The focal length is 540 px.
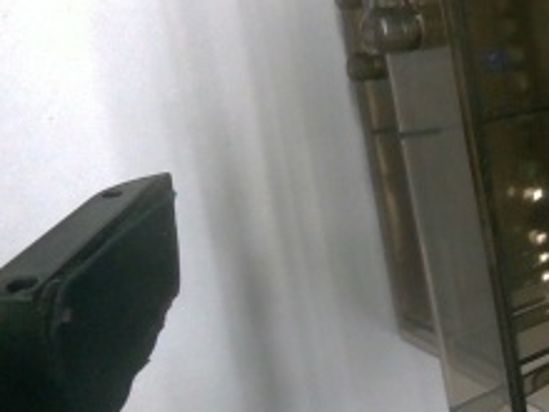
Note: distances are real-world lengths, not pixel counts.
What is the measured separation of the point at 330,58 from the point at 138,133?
73 millimetres

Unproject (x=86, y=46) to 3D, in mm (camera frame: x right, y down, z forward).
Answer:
(-59, -51, 179)

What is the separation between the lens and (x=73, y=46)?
178mm

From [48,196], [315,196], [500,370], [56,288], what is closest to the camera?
[56,288]

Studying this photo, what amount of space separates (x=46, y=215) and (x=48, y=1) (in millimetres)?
66

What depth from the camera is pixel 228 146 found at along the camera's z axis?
0.192 metres

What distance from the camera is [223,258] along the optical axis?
0.194m

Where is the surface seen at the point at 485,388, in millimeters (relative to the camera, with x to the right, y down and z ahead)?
(50, 43, 125)

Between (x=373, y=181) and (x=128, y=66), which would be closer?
(x=128, y=66)

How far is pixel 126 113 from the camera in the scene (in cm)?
18.3

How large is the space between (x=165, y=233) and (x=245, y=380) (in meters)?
0.122

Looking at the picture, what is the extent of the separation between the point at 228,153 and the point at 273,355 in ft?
0.243

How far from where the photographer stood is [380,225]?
0.684 feet

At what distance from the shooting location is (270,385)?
20.1cm

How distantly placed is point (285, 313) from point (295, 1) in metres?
0.114

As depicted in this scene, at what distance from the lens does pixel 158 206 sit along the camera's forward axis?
0.288 feet

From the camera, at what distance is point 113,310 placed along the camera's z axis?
3.00 inches

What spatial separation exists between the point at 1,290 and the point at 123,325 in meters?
0.019

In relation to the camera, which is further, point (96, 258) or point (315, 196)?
point (315, 196)

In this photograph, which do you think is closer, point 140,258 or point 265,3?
point 140,258

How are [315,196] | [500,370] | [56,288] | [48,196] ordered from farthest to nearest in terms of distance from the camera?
[315,196]
[48,196]
[500,370]
[56,288]

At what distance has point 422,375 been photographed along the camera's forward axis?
217mm

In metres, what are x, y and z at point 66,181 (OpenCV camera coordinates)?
(-0.064, -0.008, 0.180)
